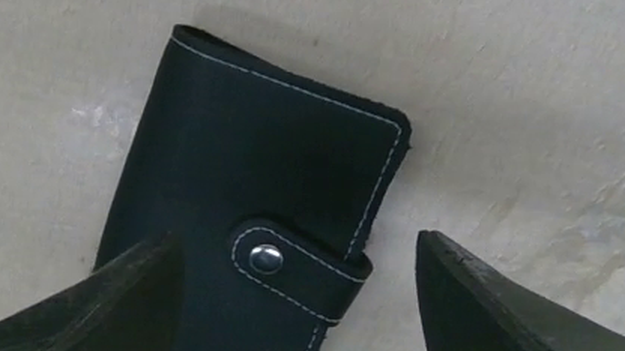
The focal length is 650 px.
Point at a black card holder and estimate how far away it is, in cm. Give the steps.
Location: (263, 158)
Endpoints: (121, 177), (369, 264)
Apparent span = sqrt((369 - 121)^2 + (264 - 177)^2) = 263 px
Actual span: about 7.9 cm
Depth = focal length * actual span / apparent span = 650 * 7.9 / 263 = 19.5 cm
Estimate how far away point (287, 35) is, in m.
0.192
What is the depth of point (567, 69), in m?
0.185
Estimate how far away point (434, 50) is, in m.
0.188
